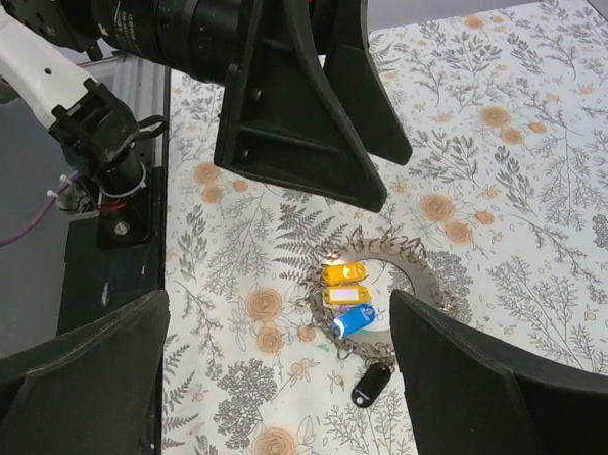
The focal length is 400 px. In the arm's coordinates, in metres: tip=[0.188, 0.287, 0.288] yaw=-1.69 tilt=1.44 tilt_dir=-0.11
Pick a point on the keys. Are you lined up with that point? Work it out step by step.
Keys: at (347, 296)
Going straight down, the gripper lands at: (309, 424)
Gap right in the picture ≈ 0.046 m
Gap up in the picture ≈ 0.126 m
Picture right, in the arm's axes = (cos(yaw), sin(yaw)) = (cos(-1.69), sin(-1.69)) = (-0.119, -0.993)
Picture up, in the arm's axes = (-sin(yaw), cos(yaw)) = (0.993, -0.119)
Move = gap right × picture right + gap up × picture up = 0.046 × (-0.119, -0.993) + 0.126 × (0.993, -0.119) = (0.120, -0.061) m
Goal = tip + move = (0.188, 0.287) + (0.120, -0.061) = (0.308, 0.226) m
Length of the move = √(0.120² + (-0.061)²) = 0.135 m
Lined up (within 0.02 m)? 0.135 ≥ 0.02, so no
